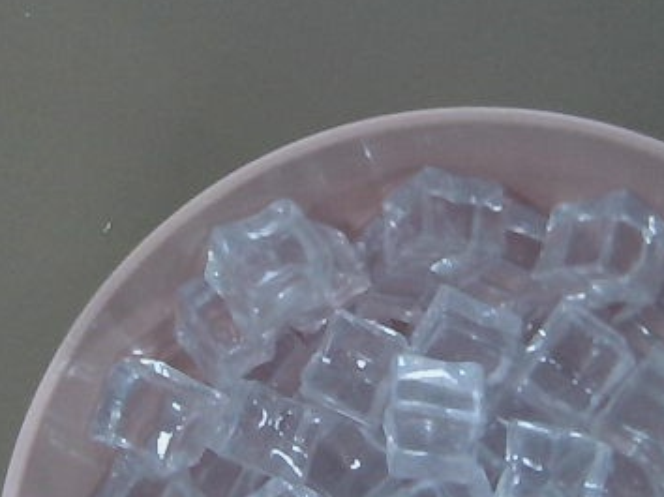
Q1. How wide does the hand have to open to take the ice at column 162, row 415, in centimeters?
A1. approx. 2.1 centimeters

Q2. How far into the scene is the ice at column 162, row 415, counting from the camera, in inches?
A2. approx. 8.3 inches

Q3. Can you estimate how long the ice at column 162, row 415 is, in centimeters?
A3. approx. 3.0 centimeters

